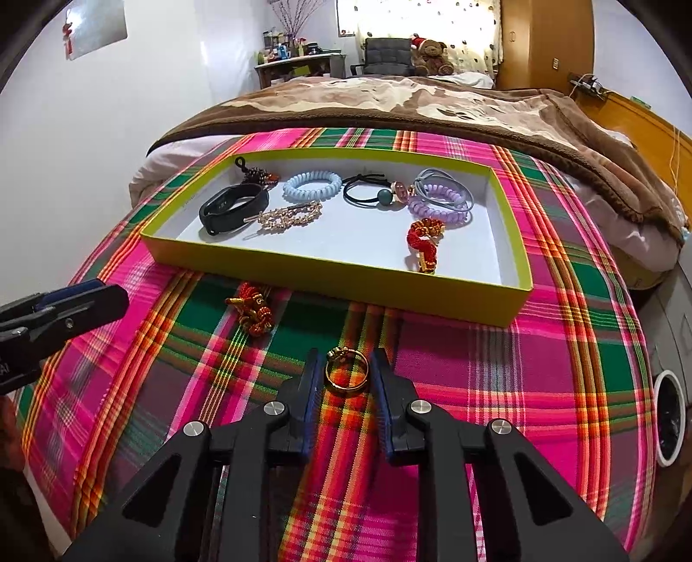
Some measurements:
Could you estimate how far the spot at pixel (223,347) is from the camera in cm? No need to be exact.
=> About 14 cm
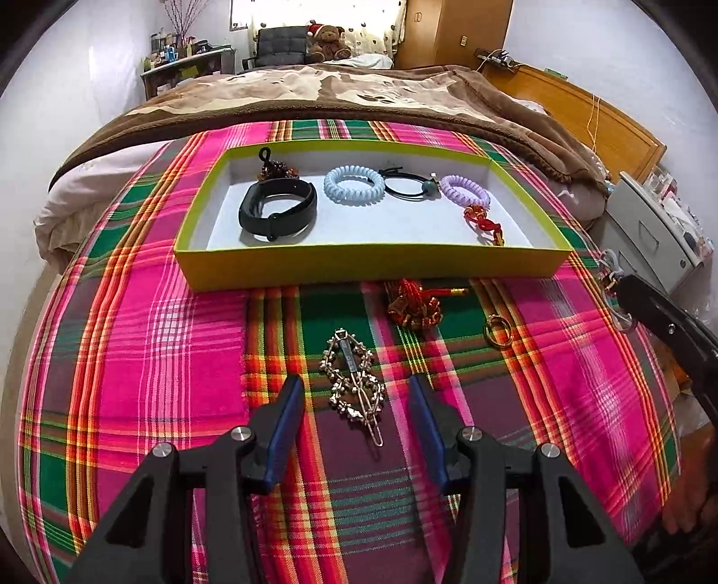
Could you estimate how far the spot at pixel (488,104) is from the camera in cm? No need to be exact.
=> About 94 cm
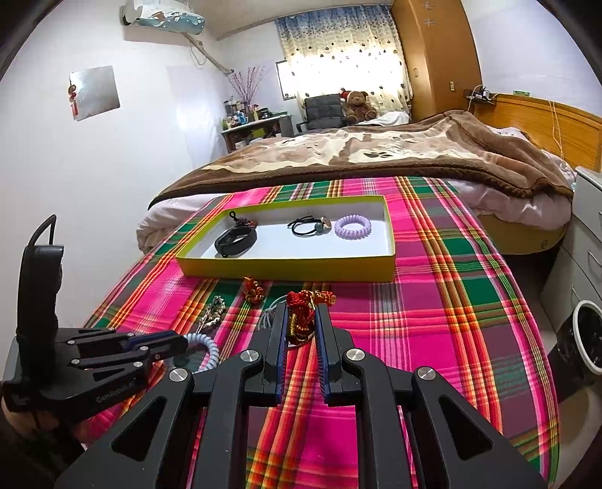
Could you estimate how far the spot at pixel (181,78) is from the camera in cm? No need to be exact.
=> About 156 cm
